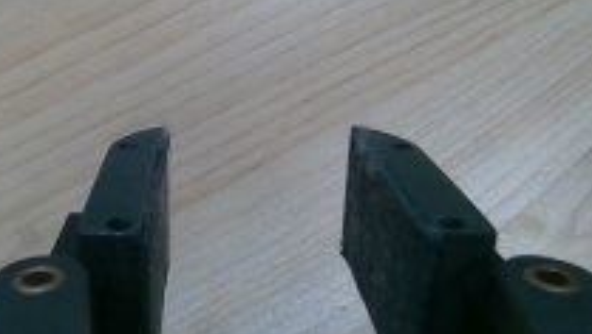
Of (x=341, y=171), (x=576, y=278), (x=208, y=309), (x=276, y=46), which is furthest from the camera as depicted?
(x=276, y=46)

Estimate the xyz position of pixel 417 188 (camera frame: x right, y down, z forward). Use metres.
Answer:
(0.016, 0.003, 0.086)

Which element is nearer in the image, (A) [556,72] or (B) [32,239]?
(B) [32,239]

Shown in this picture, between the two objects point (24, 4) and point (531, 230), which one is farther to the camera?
point (24, 4)

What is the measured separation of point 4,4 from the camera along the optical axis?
197mm

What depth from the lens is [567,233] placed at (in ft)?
0.525

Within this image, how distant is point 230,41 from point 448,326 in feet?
0.429

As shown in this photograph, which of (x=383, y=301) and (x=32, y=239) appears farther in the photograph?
(x=32, y=239)

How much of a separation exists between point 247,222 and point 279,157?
0.021 metres

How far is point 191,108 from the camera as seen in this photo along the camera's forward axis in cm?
17.6

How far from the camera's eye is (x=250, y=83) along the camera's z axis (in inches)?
7.16

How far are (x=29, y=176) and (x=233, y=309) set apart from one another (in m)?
0.068

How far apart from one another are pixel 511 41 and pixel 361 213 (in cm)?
11.2

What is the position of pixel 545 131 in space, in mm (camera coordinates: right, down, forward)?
(65, -10, 176)

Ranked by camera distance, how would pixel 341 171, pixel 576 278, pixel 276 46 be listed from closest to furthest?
pixel 576 278 → pixel 341 171 → pixel 276 46

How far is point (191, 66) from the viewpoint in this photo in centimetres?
18.5

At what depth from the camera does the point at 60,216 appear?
6.12 inches

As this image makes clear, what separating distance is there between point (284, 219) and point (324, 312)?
0.084 feet

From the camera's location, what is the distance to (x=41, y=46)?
187 mm

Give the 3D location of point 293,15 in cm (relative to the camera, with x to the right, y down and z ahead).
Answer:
(-0.1, -4.8, 19.7)

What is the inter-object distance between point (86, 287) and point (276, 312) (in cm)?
8.4

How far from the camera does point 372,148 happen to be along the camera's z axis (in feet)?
0.322

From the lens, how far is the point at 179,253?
6.00 inches
